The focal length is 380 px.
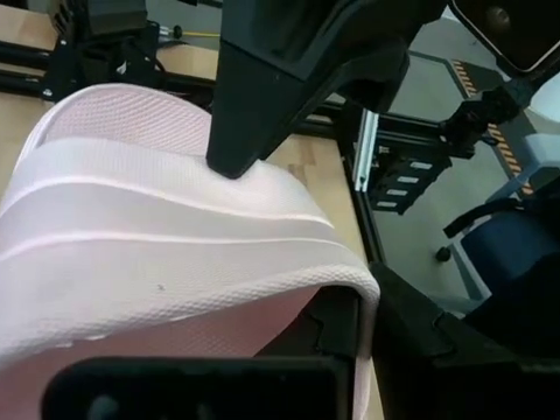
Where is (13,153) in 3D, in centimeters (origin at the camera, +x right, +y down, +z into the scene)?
(-30.6, -6.5, 46.8)

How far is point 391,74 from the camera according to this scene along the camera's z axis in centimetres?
14.0

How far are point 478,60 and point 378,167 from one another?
276.8 centimetres

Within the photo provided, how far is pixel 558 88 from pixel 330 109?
2744 millimetres

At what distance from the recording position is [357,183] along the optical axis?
59.2cm

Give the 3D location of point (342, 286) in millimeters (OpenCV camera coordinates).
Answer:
(14, 17, 83)

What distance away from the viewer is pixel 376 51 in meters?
0.121

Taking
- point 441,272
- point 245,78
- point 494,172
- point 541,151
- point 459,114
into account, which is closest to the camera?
point 245,78

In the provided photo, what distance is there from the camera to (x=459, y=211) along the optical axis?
5.810 ft

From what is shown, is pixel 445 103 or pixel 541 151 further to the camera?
pixel 445 103

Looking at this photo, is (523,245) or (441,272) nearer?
(523,245)

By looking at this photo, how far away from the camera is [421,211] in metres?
1.702

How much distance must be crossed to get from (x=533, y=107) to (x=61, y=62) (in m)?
3.119

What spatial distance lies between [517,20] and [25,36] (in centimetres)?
64.1

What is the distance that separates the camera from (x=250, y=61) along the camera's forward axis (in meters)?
0.113

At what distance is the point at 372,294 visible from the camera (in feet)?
0.269

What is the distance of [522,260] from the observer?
962 millimetres

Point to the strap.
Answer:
[165,233]
